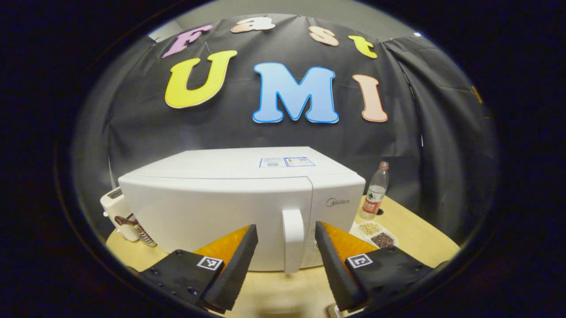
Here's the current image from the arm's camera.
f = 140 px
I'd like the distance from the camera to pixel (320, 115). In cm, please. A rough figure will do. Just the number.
50
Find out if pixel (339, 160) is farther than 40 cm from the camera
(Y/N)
Y
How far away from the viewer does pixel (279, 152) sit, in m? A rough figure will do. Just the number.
0.33
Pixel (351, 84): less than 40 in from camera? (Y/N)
Y
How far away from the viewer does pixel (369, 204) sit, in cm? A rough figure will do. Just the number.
38
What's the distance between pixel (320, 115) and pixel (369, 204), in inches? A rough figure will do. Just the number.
16
